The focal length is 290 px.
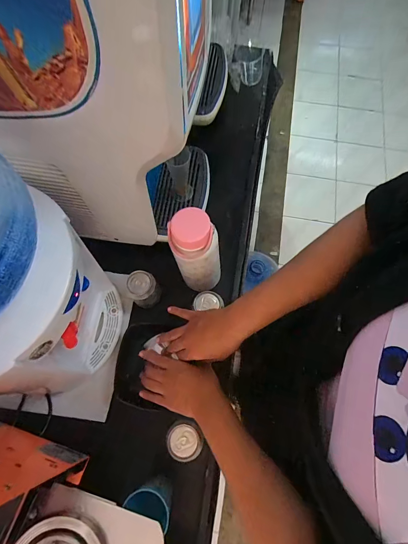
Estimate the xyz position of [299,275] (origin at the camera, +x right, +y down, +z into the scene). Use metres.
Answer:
(0.131, 0.005, 0.402)

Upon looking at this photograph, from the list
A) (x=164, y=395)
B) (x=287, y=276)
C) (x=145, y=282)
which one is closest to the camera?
(x=287, y=276)

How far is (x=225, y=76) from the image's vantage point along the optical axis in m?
0.86

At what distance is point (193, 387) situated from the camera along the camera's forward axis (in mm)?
474

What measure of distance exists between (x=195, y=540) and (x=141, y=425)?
0.23 m

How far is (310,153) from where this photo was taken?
1.74 metres

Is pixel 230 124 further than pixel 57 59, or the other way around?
pixel 230 124

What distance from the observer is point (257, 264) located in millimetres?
1069

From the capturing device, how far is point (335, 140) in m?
1.78

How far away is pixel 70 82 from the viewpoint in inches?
11.77

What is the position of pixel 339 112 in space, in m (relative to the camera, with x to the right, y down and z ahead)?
(0.840, -0.991, 1.818)

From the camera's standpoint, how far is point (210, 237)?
49.1 cm

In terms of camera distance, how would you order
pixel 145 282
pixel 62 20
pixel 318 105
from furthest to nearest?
pixel 318 105, pixel 145 282, pixel 62 20

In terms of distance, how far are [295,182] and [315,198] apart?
16.3 centimetres

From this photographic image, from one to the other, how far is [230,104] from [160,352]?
0.73 m

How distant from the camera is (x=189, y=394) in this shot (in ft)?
1.56

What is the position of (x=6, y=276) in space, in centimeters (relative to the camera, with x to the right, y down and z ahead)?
(-18.5, 0.5, 27.4)

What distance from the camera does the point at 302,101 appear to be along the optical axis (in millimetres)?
1938

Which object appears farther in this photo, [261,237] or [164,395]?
[261,237]

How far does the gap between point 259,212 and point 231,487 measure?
1347mm

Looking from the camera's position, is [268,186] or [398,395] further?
[268,186]

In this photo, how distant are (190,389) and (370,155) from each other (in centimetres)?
183.5

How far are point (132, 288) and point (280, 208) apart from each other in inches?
46.31
